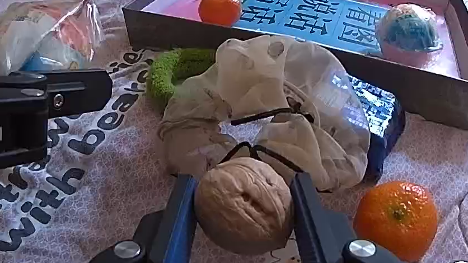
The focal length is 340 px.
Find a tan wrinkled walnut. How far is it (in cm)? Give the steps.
Pixel: (244, 205)
Endpoints: (211, 168), (280, 248)
Apparent size = sqrt((280 - 211)**2 + (248 - 168)**2) = 106 px
Actual size ~ 3.3 cm
Depth = focal length * actual size / apparent size = 340 * 3.3 / 106 = 10.6 cm
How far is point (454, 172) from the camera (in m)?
0.175
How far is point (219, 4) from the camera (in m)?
0.290
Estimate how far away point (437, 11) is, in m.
0.349
